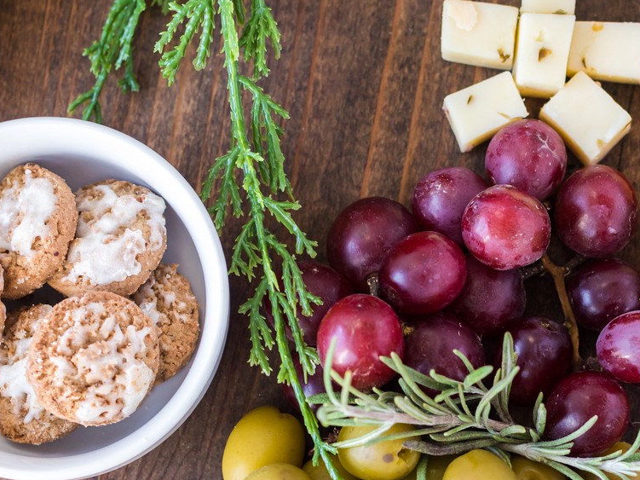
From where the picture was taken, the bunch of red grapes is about 364 mm away.
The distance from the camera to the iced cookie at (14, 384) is 351 mm.
